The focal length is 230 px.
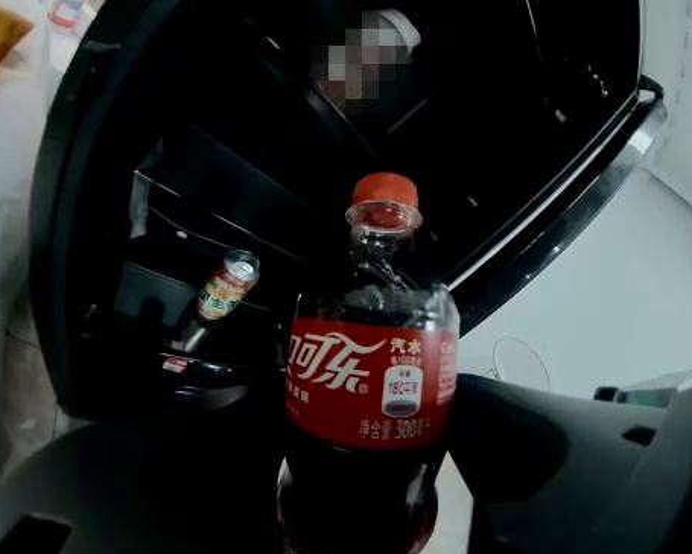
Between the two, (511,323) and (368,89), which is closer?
(368,89)

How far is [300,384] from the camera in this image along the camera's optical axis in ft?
0.286

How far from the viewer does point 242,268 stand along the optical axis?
0.306 metres

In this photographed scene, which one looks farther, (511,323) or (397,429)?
(511,323)

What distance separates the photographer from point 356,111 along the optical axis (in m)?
0.356

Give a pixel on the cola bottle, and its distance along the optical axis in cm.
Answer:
[370,381], 7.5 cm

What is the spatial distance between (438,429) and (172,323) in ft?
1.416

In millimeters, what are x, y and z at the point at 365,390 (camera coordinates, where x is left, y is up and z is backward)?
(-7, -39, -75)

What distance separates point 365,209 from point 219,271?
0.881ft

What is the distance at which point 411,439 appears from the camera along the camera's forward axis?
0.076m

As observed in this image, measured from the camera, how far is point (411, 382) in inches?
2.95

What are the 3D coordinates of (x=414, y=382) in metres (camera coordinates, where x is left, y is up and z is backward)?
(-0.024, -0.038, -0.075)

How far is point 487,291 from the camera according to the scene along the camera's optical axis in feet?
0.805

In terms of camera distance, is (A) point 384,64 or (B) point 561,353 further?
(B) point 561,353

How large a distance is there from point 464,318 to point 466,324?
0.010 metres

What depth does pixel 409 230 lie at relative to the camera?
106 mm

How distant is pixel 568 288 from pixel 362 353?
161.6 cm

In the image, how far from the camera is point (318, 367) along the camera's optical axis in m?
0.083
